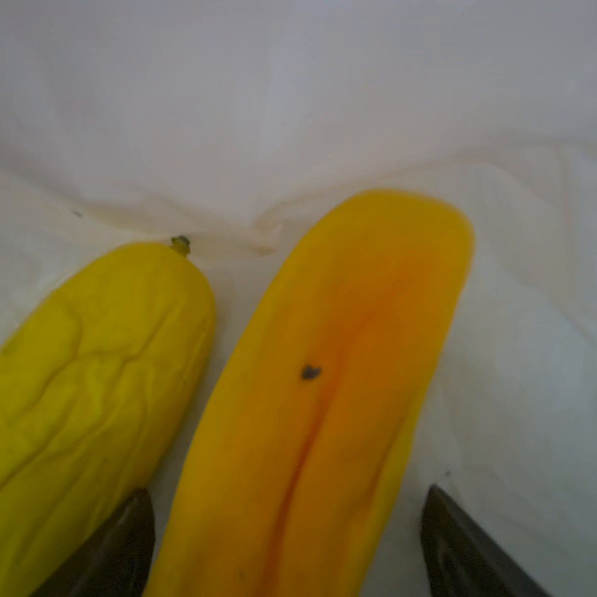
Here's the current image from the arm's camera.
Q: Give the horizontal offset in the image from the fingertips to the long yellow fruit near (92, 454). No need to be exact.
A: left: 0.05 m
Q: How far off is the long yellow fruit near (92, 454) from whoever took this picture? No need to be exact.
A: about 0.09 m
Q: How much up or down, in tool terms, separates the jaws' aim from the long yellow fruit near (92, 454)? No need to be exact.
A: up: 0.02 m
